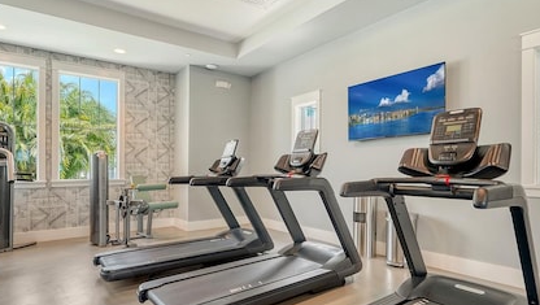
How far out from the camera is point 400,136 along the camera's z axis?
4.17m

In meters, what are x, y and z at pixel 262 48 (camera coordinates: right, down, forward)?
(-0.09, -1.78, 5.69)

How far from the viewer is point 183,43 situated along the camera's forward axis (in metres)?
5.63

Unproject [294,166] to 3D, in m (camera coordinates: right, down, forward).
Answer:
(0.27, 0.16, 3.44)

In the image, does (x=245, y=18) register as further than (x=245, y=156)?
No

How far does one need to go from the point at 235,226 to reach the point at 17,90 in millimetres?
4414

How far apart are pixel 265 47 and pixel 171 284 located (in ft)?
13.4

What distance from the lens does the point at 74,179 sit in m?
6.10

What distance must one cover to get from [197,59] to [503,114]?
4.97 metres

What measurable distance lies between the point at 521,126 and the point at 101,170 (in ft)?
19.0

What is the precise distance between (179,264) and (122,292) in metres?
0.68

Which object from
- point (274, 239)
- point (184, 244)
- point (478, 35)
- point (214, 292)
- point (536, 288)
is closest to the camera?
point (536, 288)

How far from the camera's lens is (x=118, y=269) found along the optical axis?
3475 millimetres

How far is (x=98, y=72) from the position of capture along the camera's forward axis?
6.37m

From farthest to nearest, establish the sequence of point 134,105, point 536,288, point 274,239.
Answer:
point 134,105, point 274,239, point 536,288

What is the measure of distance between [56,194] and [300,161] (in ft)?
15.6

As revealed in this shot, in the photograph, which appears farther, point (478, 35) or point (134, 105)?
point (134, 105)

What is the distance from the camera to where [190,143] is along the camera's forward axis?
6534mm

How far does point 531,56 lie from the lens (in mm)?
3070

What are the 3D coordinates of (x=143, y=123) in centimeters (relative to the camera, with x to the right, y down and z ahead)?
(-251, -56, 677)

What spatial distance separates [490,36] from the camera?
3426 mm

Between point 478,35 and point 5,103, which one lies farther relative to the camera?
point 5,103

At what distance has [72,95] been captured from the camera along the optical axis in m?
6.28
